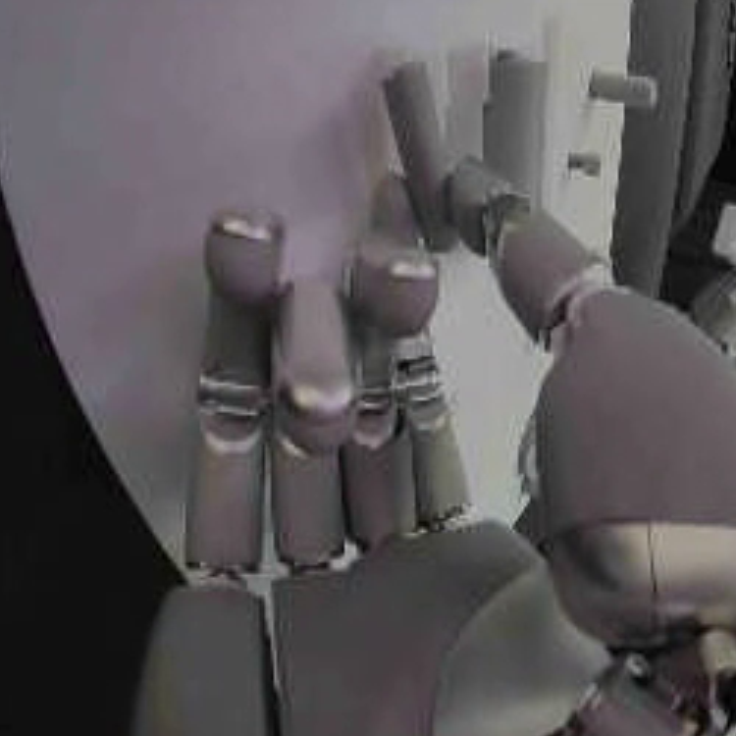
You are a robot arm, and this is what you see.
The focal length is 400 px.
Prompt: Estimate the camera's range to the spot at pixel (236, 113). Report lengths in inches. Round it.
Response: 4 in

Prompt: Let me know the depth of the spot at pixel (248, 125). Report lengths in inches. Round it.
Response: 4 in

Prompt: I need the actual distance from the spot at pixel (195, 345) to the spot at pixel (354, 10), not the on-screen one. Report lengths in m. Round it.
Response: 0.09 m

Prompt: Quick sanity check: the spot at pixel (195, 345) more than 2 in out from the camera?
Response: Yes

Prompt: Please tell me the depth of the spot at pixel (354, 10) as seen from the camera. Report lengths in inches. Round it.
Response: 4 in

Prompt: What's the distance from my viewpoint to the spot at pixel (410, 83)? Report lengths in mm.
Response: 105 mm

